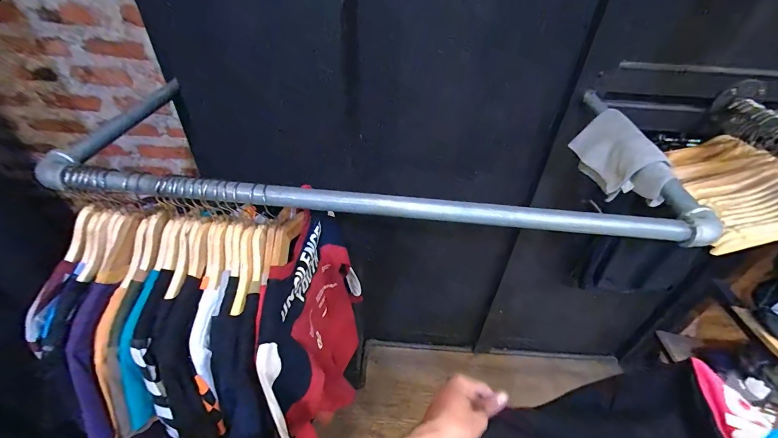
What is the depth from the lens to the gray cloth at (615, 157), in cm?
64.0
